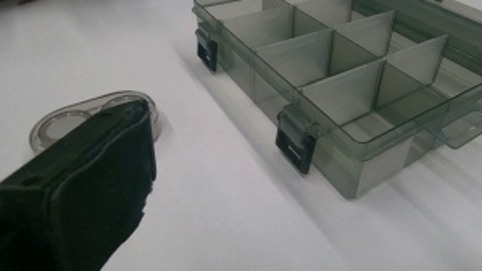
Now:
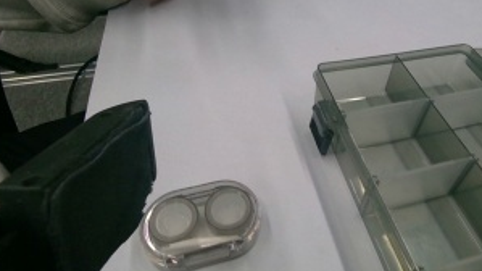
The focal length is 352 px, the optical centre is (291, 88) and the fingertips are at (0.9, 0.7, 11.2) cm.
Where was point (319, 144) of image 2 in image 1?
[208, 61]
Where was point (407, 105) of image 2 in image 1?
[276, 11]
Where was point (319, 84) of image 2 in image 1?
[199, 14]
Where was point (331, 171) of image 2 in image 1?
[224, 83]
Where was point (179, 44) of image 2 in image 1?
[56, 26]
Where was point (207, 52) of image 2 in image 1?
[87, 28]
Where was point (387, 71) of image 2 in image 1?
[260, 2]
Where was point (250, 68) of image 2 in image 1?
[134, 31]
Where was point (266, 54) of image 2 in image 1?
[149, 21]
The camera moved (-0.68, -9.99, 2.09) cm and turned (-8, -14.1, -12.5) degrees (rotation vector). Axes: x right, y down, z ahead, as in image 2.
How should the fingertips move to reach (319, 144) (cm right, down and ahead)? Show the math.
In image 1: (208, 61)
Lens distortion: small
Corrected for the turn = (208, 61) rotated by (8, 14.1, 12.5) degrees = (308, 4)
Disparity in y = 4 - 144 = -140 px
Pixels from centre = 4 - 88 = -84 px
Depth = (focal length * move down - pixels from centre * move ahead) / disparity = (352 * (-9.99) - (-84) * 2.09) / (-140) = (-3516.48 - (-175.56)) / (-140) = -3340.92 / (-140) = 23.9 cm
Right of the camera = (x - centre x) * depth / focal length = (319 - 291) * 23.9 / 352 = 1.9 cm
Down from the camera = (y - centre y) * depth / focal length = (144 - 88) * 23.9 / 352 = 3.8 cm
From the fingertips = (right, down, depth) - fingertips = (1.9, 3.8, 23.9) - (0.9, 0.7, 11.2) = (1.0, 3.1, 12.7) cm
Would the fingertips close on that exact spot? no
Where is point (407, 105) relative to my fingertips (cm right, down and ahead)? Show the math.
In image 1: (276, 11)
Lens distortion: small
Corrected for the turn = (276, 11) rotated by (8, 14.1, 12.5) degrees = (388, -37)
Disparity in y = -37 - 105 = -142 px
Pixels from centre = -37 - 88 = -125 px
Depth = (focal length * move down - pixels from centre * move ahead) / disparity = (352 * (-9.99) - (-125) * 2.09) / (-142) = (-3516.48 - (-261.25)) / (-142) = -3255.23 / (-142) = 22.9 cm
Right of the camera = (x - centre x) * depth / focal length = (407 - 291) * 22.9 / 352 = 7.5 cm
Down from the camera = (y - centre y) * depth / focal length = (105 - 88) * 22.9 / 352 = 1.1 cm
From the fingertips = (right, down, depth) - fingertips = (7.5, 1.1, 22.9) - (0.9, 0.7, 11.2) = (6.6, 0.4, 11.7) cm
Would the fingertips close on that exact spot? no
